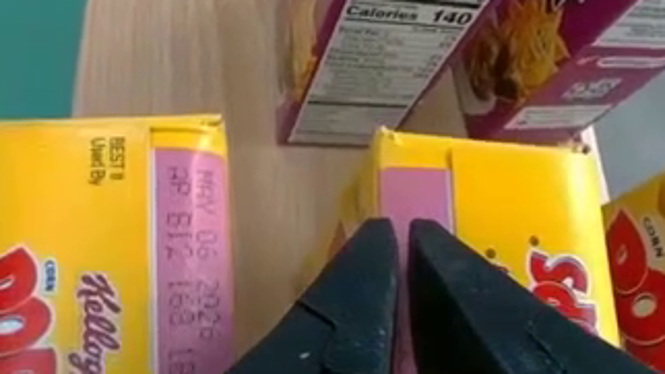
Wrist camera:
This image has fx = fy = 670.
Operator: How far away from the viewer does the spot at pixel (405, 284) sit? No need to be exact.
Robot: 10 cm.
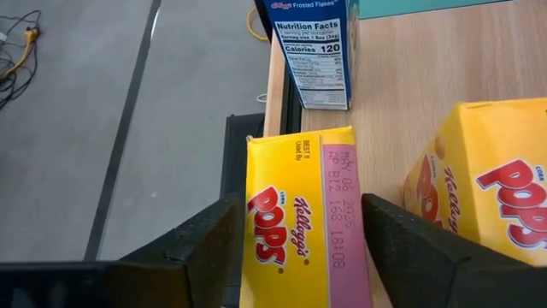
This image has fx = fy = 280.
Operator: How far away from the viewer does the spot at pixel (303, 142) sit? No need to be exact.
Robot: 10 cm.
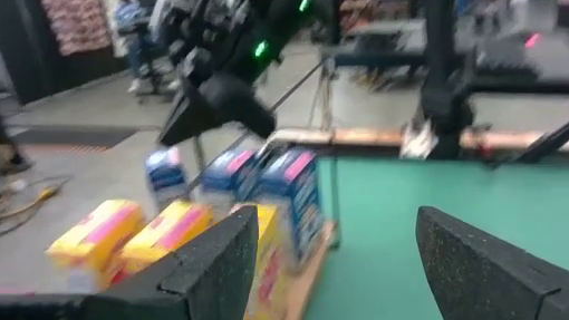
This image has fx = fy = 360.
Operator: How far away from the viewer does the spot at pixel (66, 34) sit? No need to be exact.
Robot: 503 cm.
